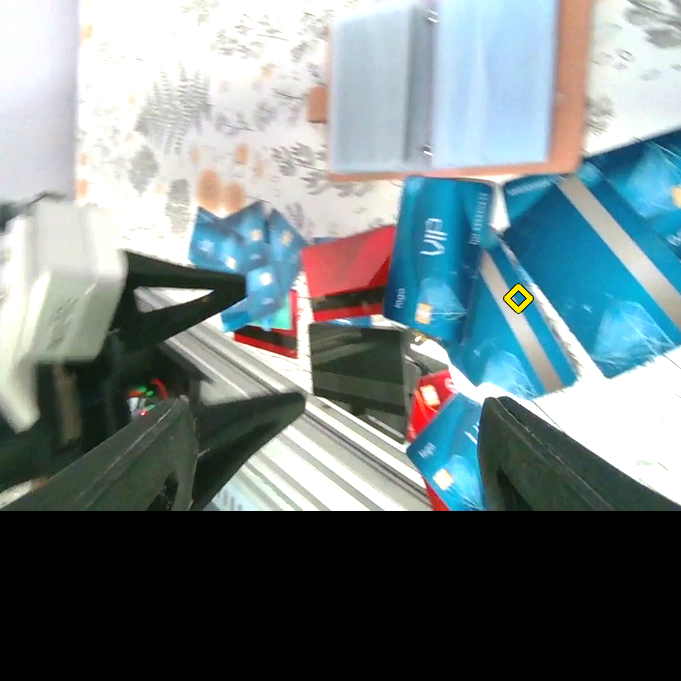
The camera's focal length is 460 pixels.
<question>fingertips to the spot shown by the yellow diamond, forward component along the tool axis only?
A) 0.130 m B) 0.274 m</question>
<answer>A</answer>
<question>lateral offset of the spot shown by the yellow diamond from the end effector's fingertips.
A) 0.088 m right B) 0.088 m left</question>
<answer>A</answer>
